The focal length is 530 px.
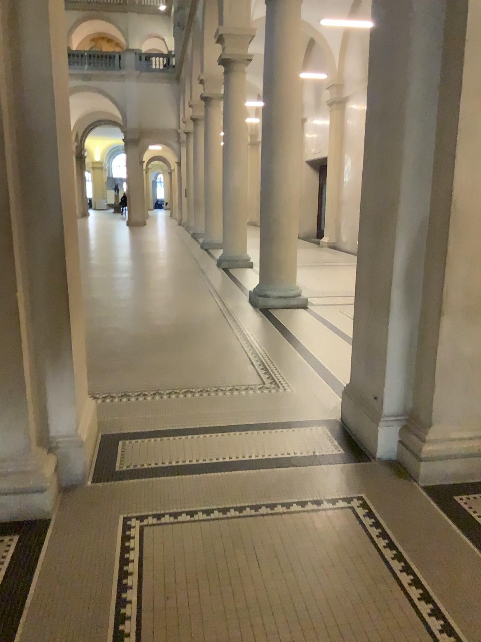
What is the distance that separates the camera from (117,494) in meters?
2.79

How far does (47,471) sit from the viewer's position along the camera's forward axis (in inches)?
104

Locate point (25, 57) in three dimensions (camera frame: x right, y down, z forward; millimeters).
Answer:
(-966, -1153, 2400)

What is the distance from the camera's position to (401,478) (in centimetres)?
296

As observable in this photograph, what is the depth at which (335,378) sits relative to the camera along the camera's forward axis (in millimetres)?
4469

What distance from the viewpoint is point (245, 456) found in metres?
3.18

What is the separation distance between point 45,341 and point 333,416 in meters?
2.07

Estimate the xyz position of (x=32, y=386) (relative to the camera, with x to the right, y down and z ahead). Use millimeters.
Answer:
(-1014, 354, 2611)

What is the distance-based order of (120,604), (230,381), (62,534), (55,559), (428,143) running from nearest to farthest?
(120,604) → (55,559) → (62,534) → (428,143) → (230,381)

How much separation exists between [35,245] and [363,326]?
200cm

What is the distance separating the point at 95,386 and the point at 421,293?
260 centimetres

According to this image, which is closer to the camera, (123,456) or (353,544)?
(353,544)

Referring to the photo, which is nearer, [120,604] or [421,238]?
[120,604]

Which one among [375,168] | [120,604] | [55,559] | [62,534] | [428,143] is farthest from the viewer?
[375,168]

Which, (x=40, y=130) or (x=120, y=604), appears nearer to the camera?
(x=120, y=604)

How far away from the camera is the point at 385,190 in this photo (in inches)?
118

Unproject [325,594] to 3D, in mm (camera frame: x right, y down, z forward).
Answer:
(336, 1093, 2078)

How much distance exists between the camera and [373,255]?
10.6 ft

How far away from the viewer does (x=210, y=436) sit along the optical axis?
135 inches

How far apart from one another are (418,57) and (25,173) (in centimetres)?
201

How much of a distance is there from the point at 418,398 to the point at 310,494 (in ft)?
2.67

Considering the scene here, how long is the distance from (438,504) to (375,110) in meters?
2.19

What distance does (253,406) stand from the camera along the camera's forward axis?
3938mm
